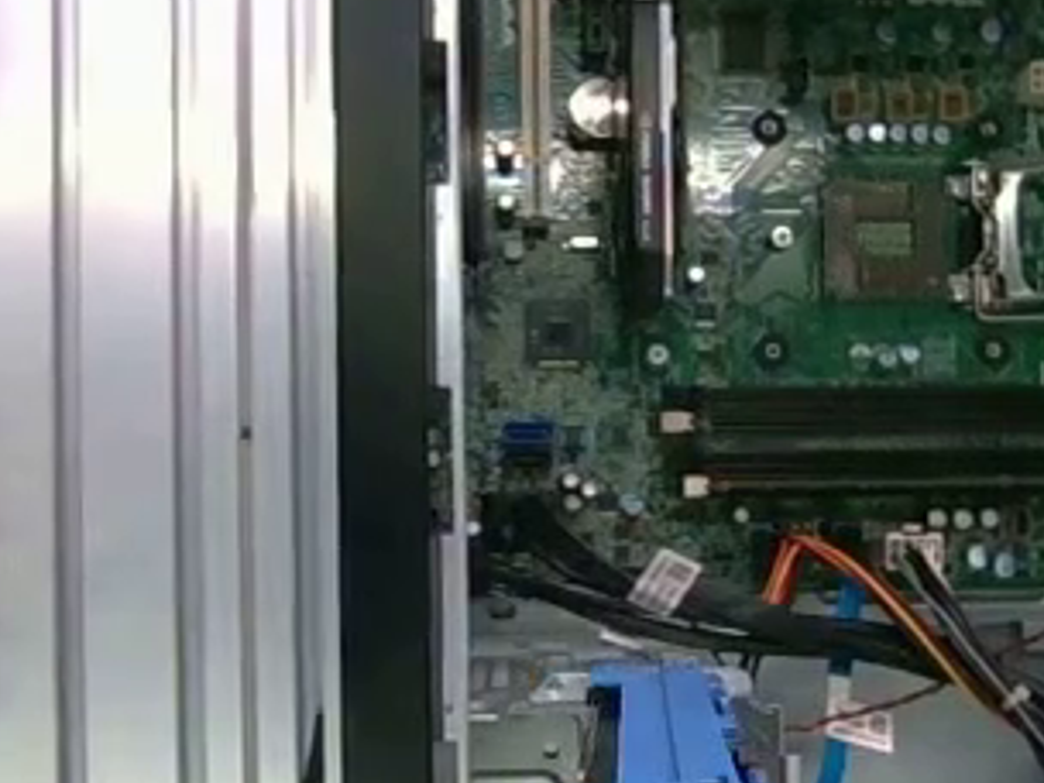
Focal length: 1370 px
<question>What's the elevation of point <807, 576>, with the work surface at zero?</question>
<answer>It's 4.3 cm up.</answer>
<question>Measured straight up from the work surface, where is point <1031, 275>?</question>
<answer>Its height is 1.7 cm.</answer>
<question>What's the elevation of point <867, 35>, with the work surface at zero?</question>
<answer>Its height is 1.8 cm.</answer>
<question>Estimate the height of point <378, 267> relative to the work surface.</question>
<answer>It's 17.6 cm up.</answer>
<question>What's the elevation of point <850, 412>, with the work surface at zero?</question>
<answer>Its height is 2.3 cm.</answer>
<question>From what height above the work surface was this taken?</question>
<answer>The camera is at 46.7 cm.</answer>
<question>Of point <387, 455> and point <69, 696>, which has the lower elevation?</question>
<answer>It's point <69, 696>.</answer>
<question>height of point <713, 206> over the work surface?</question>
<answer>It's 1.6 cm up.</answer>
